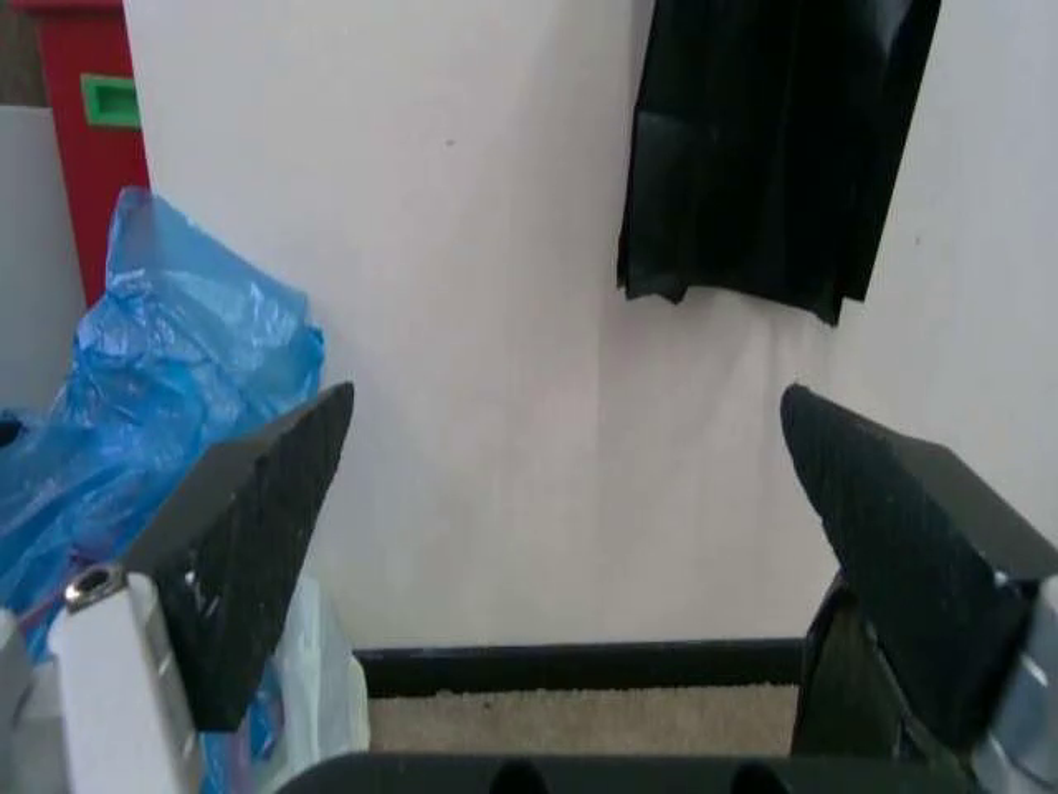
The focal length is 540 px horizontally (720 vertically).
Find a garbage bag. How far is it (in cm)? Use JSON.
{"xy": [777, 103], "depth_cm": 49.1}
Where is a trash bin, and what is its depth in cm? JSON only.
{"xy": [83, 37], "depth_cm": 59.5}
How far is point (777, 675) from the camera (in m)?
0.73
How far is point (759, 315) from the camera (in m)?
0.57
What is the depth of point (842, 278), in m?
0.53
